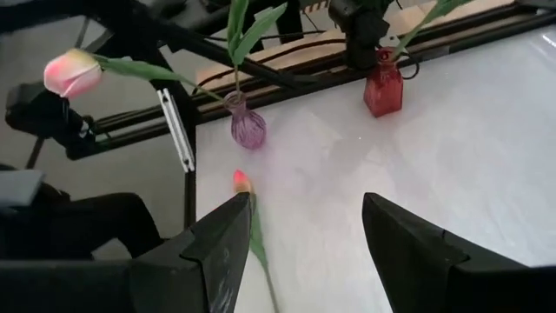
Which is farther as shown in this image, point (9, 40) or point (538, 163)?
point (9, 40)

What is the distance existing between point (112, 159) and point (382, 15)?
1830mm

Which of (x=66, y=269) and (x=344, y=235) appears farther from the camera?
(x=344, y=235)

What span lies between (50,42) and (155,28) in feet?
11.097

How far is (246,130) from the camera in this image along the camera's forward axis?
1.545ft

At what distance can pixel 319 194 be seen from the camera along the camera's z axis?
0.441 metres

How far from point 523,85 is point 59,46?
3.569m

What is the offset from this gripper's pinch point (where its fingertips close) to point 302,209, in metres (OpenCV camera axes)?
(0.021, 0.060, 0.325)

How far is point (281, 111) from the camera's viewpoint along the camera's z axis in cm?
55.6

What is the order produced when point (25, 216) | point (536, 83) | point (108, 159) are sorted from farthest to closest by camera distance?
1. point (108, 159)
2. point (25, 216)
3. point (536, 83)

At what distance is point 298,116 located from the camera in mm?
541

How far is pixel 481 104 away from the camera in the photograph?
1.540 feet

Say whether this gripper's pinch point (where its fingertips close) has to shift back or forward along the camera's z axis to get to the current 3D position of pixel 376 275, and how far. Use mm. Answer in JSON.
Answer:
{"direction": "forward", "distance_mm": 253}

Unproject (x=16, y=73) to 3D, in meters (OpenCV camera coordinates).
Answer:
(-2.472, -0.787, 2.576)

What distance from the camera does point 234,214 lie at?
8.3 centimetres

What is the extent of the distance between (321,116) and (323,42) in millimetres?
201

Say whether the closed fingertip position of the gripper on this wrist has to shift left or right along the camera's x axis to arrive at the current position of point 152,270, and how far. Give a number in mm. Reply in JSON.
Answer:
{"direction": "left", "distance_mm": 30}

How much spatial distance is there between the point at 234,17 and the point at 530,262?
44.8cm

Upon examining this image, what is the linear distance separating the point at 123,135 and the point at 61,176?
64.08 inches

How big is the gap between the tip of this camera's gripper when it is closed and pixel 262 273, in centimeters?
32.0

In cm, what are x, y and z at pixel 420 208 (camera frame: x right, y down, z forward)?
(19.7, 7.1, 39.7)

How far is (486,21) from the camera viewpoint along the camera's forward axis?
55.5 centimetres

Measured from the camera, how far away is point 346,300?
353 mm

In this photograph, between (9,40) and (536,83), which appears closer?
(536,83)

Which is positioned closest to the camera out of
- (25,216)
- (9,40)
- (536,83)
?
(536,83)

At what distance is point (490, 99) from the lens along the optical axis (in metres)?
0.471

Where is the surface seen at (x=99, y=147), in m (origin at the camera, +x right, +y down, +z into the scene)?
(-0.385, -0.023, 0.584)
